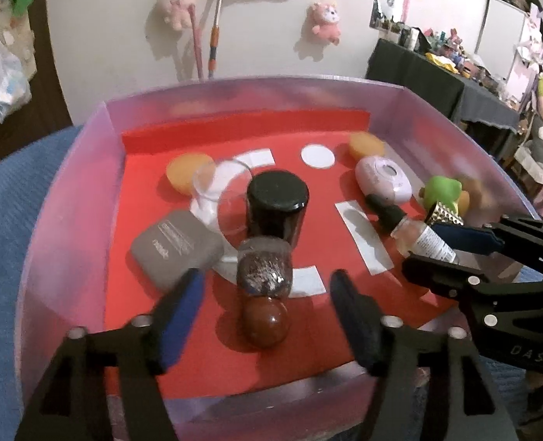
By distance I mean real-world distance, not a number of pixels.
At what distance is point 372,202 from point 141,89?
1286 millimetres

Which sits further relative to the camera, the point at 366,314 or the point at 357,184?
the point at 357,184

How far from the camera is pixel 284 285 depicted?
117 mm

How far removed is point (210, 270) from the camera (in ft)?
0.462

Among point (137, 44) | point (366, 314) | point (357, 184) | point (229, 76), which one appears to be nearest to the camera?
point (366, 314)

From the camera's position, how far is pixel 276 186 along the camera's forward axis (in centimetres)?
12.8

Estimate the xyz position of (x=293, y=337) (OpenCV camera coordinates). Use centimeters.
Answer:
(1.2, 6.3, 11.9)

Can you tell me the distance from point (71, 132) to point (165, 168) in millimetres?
210

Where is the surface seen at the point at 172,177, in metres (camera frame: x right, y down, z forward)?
(-0.072, -0.031, 0.162)

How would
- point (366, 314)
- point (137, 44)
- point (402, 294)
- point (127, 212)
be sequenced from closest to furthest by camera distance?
point (366, 314) → point (402, 294) → point (127, 212) → point (137, 44)

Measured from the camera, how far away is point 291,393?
99 mm

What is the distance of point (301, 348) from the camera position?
116 millimetres

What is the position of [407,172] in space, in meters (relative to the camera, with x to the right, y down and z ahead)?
(0.145, -0.050, 0.222)

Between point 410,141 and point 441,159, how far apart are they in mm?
50

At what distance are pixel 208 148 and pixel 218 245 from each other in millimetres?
107

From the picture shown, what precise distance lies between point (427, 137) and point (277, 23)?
3.748 feet

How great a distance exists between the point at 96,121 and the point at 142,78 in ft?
3.779

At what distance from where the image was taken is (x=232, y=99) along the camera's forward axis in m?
0.188

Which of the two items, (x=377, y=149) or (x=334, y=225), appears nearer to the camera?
(x=334, y=225)

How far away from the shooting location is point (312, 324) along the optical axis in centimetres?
12.5

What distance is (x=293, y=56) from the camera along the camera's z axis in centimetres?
108.2

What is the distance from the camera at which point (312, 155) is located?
0.709 feet

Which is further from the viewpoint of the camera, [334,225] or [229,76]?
[229,76]
